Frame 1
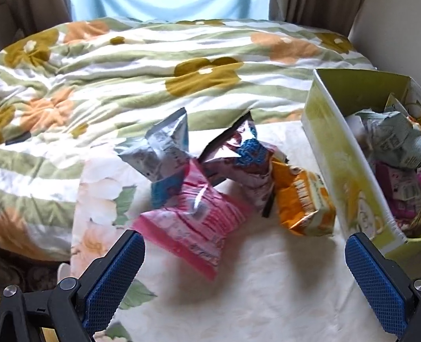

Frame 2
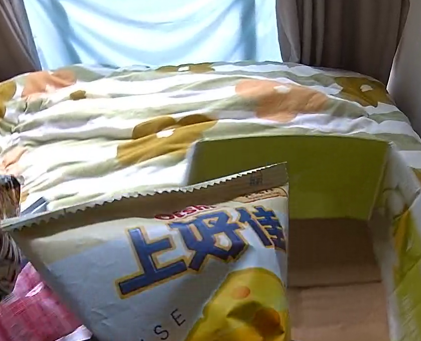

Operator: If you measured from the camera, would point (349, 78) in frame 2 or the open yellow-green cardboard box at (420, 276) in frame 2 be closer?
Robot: The open yellow-green cardboard box at (420, 276) in frame 2
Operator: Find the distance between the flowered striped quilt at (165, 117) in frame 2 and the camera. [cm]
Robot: 93.8 centimetres
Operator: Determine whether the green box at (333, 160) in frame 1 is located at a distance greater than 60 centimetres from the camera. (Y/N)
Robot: N
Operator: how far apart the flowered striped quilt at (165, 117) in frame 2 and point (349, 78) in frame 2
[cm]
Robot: 77.8 centimetres
